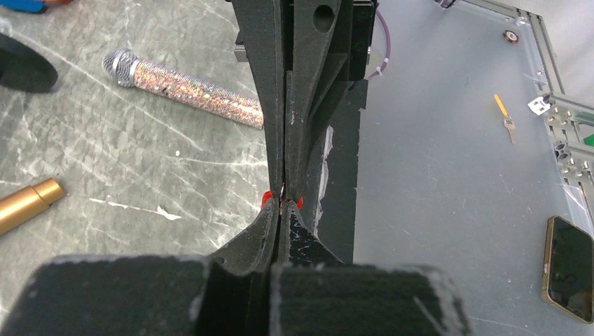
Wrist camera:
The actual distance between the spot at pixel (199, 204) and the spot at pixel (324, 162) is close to 18.3cm.
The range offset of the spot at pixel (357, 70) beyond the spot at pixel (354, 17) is 2.9cm.
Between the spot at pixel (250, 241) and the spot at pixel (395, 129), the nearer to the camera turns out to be the spot at pixel (250, 241).
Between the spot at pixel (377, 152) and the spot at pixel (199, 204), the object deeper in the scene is the spot at pixel (377, 152).
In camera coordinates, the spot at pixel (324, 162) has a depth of 44.2cm.
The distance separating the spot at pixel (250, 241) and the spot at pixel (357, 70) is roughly 12.1cm.
